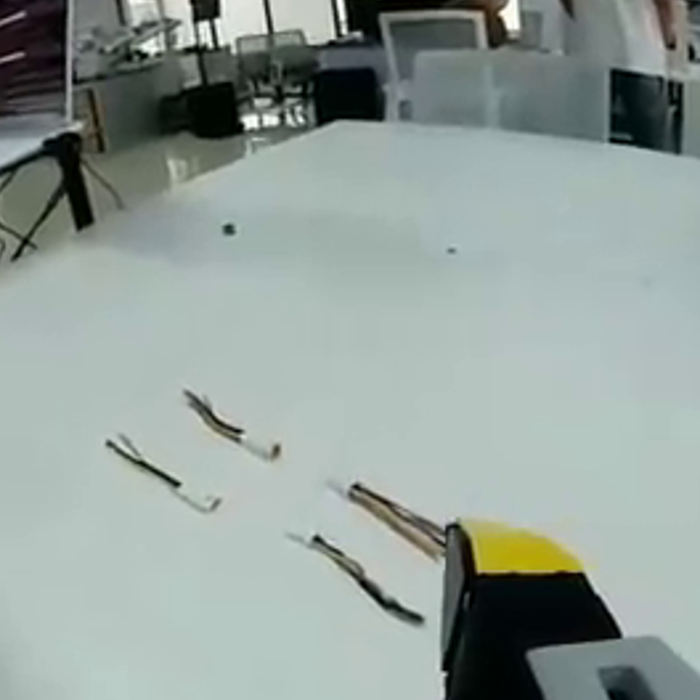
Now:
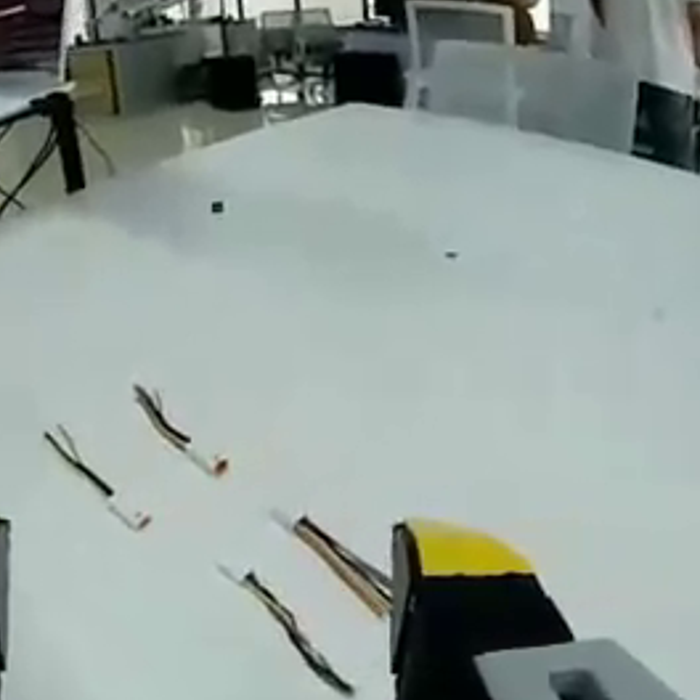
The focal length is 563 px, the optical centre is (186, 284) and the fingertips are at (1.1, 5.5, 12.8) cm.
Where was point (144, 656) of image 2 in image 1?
[231, 618]
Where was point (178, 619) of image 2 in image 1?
[258, 582]
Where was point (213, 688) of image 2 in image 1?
[298, 636]
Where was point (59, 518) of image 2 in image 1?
[129, 510]
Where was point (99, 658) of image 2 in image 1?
[190, 626]
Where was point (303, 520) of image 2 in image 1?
[356, 486]
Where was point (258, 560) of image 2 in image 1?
[322, 524]
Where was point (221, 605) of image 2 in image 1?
[291, 566]
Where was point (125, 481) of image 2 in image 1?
[189, 473]
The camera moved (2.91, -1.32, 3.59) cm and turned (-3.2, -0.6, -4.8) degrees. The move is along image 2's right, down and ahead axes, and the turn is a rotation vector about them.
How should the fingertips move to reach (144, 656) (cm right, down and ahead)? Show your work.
Same point in image 1: (231, 618)
Lens distortion: too large to triangulate
Estimated depth: about 20.1 cm
Right of the camera: about -1.8 cm
Down from the camera: about 15.8 cm
Offset = (right, down, depth) - fingertips = (-1.8, 15.8, 20.1) - (1.1, 5.5, 12.8) = (-2.9, 10.3, 7.3) cm
Would the fingertips close on that exact spot? no
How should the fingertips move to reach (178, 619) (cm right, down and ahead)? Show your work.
Same point in image 1: (258, 582)
Lens distortion: too large to triangulate
Estimated depth: about 21.6 cm
Right of the camera: about -0.4 cm
Down from the camera: about 14.7 cm
Offset = (right, down, depth) - fingertips = (-0.4, 14.7, 21.6) - (1.1, 5.5, 12.8) = (-1.5, 9.2, 8.8) cm
Would the fingertips close on that exact spot? no
